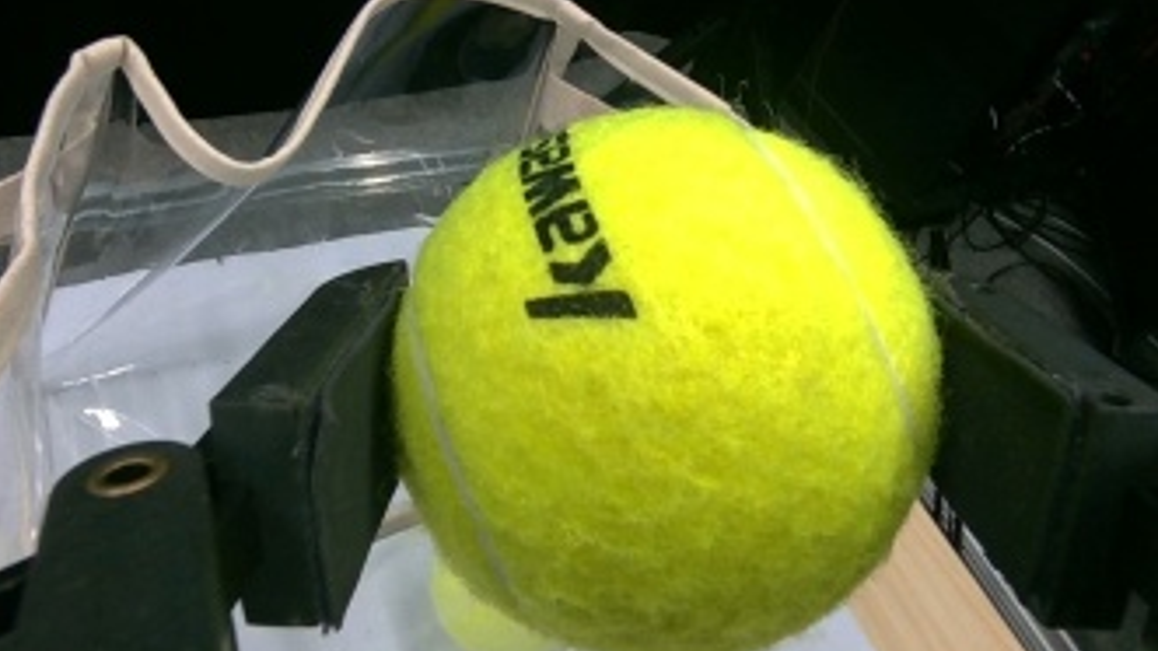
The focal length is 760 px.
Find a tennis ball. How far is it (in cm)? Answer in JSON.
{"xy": [666, 355], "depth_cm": 6.9}
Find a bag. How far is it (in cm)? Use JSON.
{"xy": [64, 344], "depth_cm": 37.3}
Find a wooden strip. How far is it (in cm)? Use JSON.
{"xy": [942, 642], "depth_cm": 40.4}
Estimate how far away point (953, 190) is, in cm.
159.8
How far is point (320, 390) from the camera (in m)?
0.070
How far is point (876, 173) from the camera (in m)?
1.591
